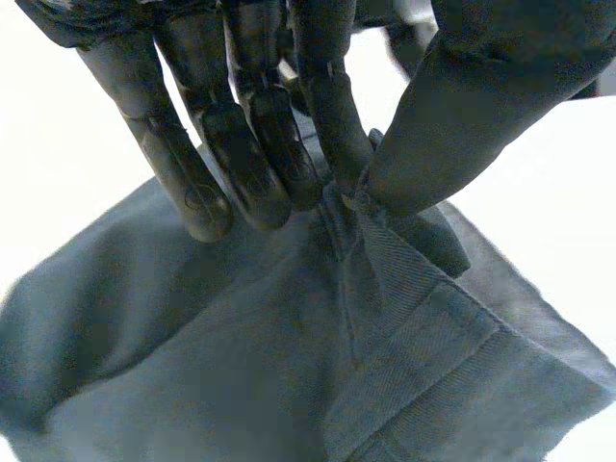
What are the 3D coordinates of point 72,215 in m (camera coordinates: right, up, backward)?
(-0.379, 0.031, -0.602)

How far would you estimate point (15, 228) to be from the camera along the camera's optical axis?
1.829ft

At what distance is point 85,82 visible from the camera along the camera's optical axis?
58.8cm

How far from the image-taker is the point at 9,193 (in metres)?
0.55

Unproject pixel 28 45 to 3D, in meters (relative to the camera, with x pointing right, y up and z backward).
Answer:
(-0.403, 0.271, -0.539)

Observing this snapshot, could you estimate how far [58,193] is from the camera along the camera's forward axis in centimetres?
58.6

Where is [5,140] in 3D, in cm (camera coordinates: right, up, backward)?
(-43.5, 13.5, -53.7)

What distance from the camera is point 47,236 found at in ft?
1.92

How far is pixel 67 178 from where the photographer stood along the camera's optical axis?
0.59 metres

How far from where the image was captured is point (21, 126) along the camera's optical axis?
547 millimetres

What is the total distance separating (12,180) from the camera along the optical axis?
0.55m

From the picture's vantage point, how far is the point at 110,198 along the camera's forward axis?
24.90 inches
